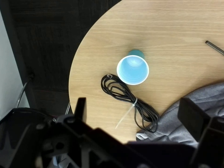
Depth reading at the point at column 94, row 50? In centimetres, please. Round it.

64

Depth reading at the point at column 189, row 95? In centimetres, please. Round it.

63

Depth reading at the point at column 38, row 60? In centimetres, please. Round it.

162

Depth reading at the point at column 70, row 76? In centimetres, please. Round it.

72

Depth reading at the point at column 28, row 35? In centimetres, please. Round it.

152

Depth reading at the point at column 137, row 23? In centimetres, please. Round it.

57

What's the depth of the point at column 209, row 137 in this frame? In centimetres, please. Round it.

10

